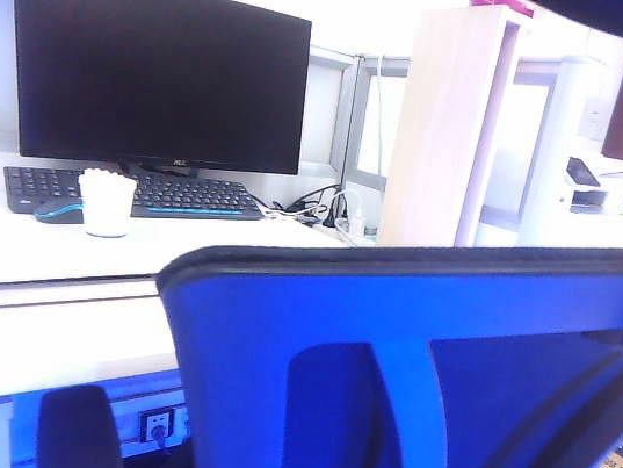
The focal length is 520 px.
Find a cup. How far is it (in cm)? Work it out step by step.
Pixel: (108, 202)
Edges: (96, 236), (109, 172)
Span in pixels = √((109 − 96)² + (236 − 172)²) = 65 px
Actual span ≈ 10.1 cm
Distance from the camera = focal length × actual span / span in pixels = 520 × 10.1 / 65 = 80.8 cm
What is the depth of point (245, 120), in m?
1.189
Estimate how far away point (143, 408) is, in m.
1.443
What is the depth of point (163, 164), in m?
1.129
